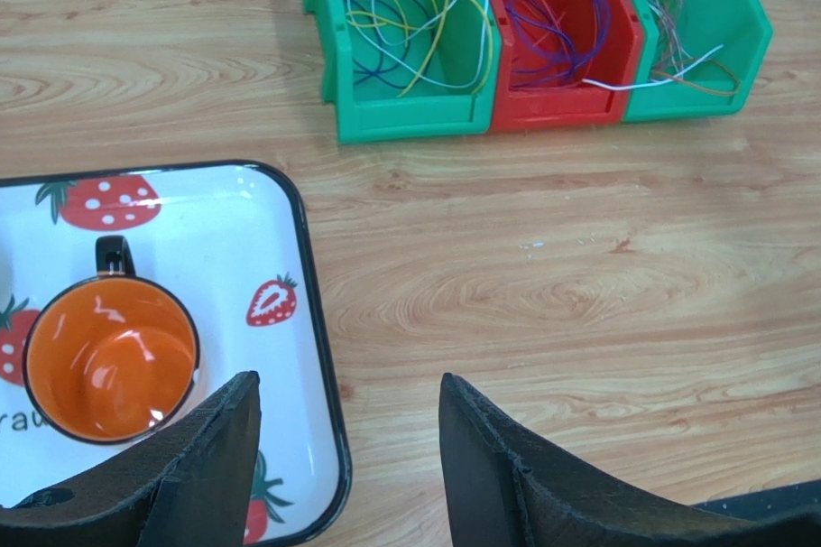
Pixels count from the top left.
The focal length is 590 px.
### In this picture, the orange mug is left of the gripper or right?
Left

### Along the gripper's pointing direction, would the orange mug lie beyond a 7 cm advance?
Yes

